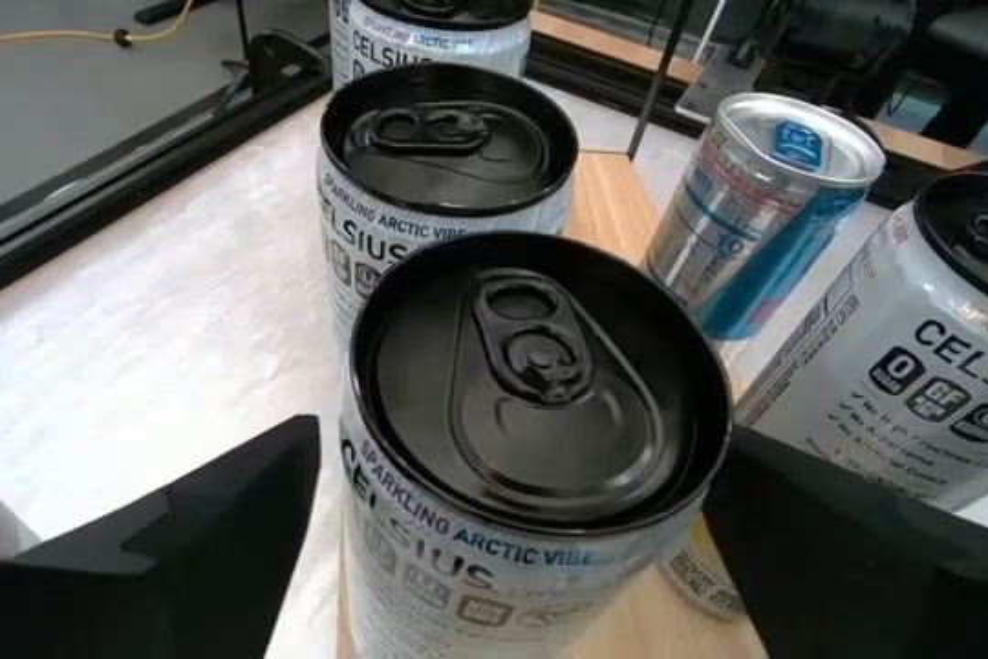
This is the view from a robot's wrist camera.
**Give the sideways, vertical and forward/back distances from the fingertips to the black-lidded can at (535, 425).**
right 2 millimeters / up 17 millimeters / back 26 millimeters

